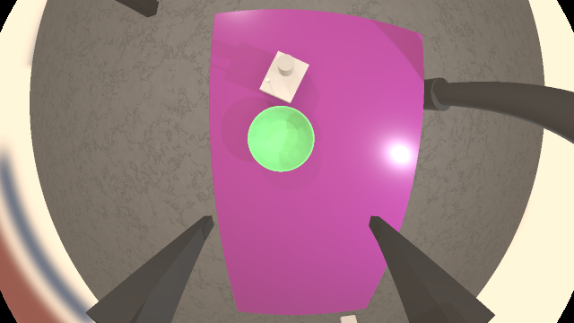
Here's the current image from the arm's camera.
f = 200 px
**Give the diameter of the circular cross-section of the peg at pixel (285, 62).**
Around 2.8 centimeters

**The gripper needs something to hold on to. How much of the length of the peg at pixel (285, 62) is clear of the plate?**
Around 5.5 centimeters

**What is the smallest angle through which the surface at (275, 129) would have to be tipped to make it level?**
Around 1°

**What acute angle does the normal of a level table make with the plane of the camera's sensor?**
Around 75°

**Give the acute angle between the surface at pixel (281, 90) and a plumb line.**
Around 90°

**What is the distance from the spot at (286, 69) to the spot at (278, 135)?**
Around 16.4 centimeters

